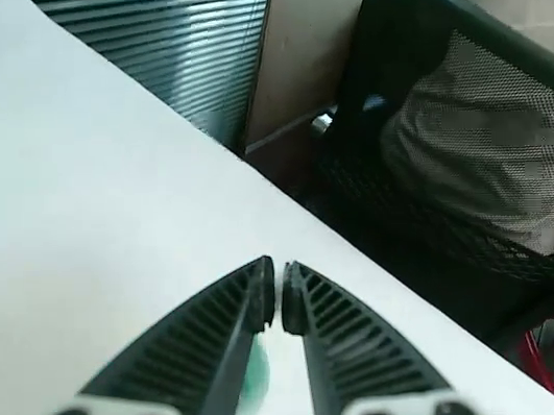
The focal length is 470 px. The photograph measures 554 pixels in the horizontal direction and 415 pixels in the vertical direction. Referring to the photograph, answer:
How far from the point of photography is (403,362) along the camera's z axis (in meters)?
0.096

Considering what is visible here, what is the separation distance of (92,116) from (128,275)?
0.207 metres

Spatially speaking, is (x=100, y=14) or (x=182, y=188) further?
(x=100, y=14)

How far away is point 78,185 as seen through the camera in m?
0.441

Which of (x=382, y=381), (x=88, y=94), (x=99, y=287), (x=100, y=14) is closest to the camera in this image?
(x=382, y=381)

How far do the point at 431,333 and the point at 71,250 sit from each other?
0.323 metres

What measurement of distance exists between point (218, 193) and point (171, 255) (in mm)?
93

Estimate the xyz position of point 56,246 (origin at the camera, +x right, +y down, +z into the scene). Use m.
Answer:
(-0.179, 0.032, 0.392)

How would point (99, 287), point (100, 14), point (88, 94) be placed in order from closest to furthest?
1. point (99, 287)
2. point (88, 94)
3. point (100, 14)

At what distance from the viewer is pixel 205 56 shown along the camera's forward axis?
3.374 ft

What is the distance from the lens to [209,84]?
1099 mm

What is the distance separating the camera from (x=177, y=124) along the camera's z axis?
0.541 metres

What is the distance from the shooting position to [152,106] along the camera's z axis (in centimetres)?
55.1

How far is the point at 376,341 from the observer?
10.3 centimetres

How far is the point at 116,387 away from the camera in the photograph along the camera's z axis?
89mm

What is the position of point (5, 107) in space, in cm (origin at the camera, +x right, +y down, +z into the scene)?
(-27.3, -10.0, 47.9)

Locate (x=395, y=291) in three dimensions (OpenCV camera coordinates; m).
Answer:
(0.115, 0.081, 0.462)

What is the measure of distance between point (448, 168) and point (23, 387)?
57.3 cm

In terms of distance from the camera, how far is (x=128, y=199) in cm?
44.6

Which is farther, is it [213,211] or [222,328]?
[213,211]

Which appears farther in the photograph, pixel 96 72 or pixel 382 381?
pixel 96 72

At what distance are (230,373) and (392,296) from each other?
37.7cm

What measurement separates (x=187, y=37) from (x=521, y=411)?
85.0cm
